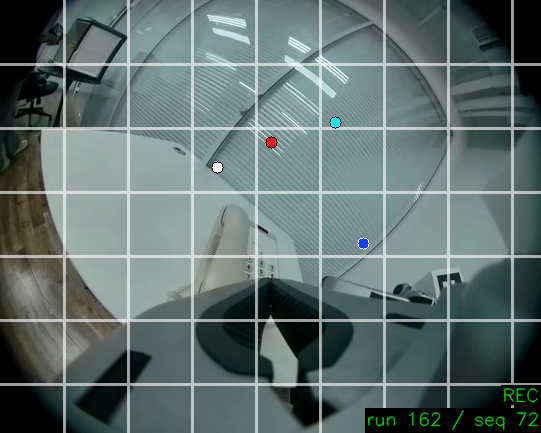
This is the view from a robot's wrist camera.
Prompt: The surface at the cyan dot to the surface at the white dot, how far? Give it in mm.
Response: 637

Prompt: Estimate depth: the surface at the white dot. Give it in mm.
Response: 607

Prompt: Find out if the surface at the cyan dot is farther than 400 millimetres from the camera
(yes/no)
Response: yes

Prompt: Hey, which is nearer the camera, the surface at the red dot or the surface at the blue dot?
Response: surface at the red dot

